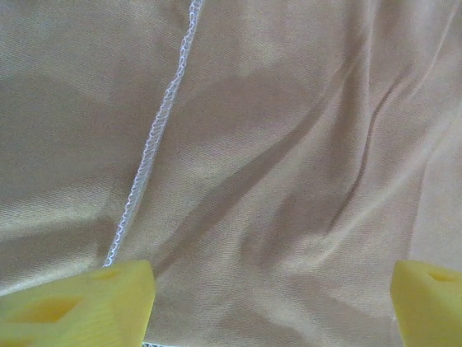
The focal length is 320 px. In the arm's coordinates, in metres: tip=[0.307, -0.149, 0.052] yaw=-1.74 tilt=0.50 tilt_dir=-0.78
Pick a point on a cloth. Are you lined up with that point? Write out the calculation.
Cloth: at (344, 139)
Spot straight below the gripper: (244, 241)
Error right in the picture: about 0.044 m
Error up in the picture: about 0.040 m
Picture right, in the arm's axes = (cos(yaw), sin(yaw)) = (cos(-1.74), sin(-1.74)) = (-0.168, -0.986)
Picture up, in the arm's axes = (-sin(yaw), cos(yaw)) = (0.986, -0.168)
Move = error right * picture right + error up * picture up = 0.044 * (-0.168, -0.986) + 0.040 * (0.986, -0.168) = (0.032, -0.050) m
Goal = tip + move = (0.307, -0.149) + (0.032, -0.050) = (0.339, -0.199) m
Length of the move = sqrt(0.032^2 + (-0.050)^2) = 0.059 m
Lined up (within 0.02 m)? 0.059 >= 0.02, so no
